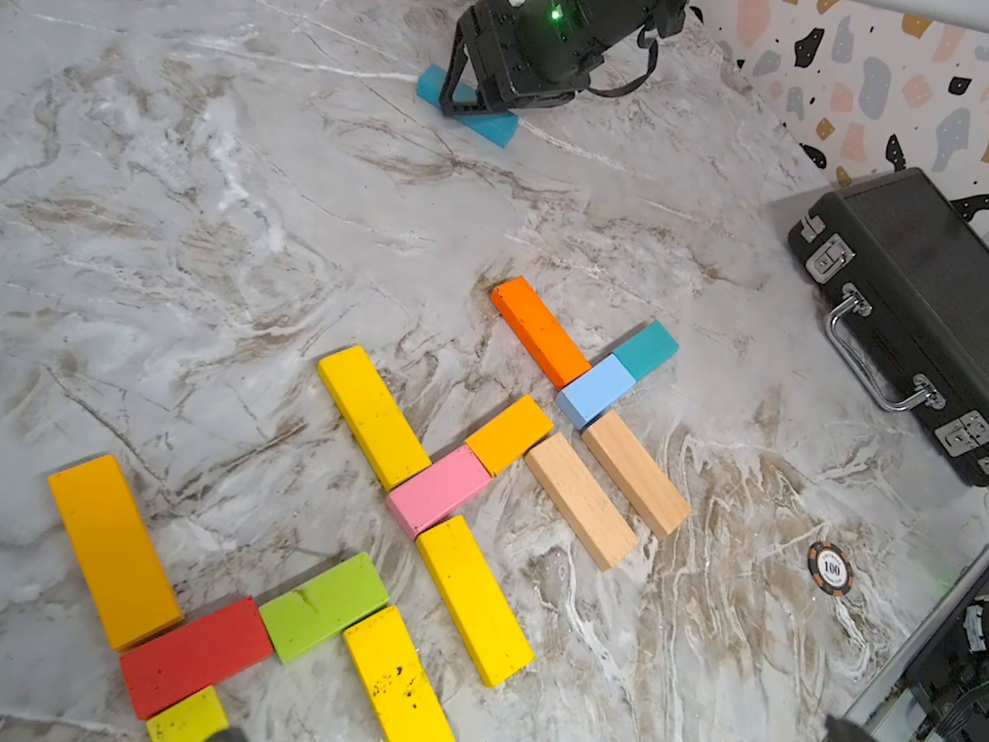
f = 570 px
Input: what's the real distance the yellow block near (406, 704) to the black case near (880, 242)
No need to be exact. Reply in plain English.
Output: Measured in 3D, the distance from the yellow block near (406, 704) to the black case near (880, 242) is 55 cm.
